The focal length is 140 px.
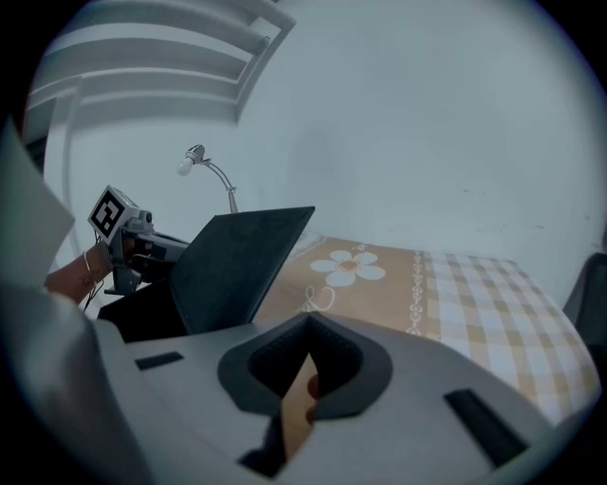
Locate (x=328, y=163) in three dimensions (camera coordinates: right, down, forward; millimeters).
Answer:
(74, -274, 462)

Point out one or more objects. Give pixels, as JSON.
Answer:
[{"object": "box", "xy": [142, 317]}]

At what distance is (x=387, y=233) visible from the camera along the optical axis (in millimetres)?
415

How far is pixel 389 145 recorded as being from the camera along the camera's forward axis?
332 millimetres

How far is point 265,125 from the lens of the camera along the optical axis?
0.57 m

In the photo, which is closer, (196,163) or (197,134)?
(196,163)

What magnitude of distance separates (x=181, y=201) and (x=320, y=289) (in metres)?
0.78

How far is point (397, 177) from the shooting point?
349 mm

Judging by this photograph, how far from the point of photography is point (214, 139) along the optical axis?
0.63 meters

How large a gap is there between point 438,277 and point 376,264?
14.3 cm

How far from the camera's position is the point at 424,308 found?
0.17m

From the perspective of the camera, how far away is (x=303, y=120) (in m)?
0.46

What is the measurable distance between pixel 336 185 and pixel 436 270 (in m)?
0.39

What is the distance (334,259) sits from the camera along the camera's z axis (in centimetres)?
37.8

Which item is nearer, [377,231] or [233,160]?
[377,231]

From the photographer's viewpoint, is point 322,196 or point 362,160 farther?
point 322,196

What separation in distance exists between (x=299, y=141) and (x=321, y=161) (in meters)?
0.14

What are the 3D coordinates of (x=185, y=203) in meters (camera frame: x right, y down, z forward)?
(-0.620, -0.193, 0.581)
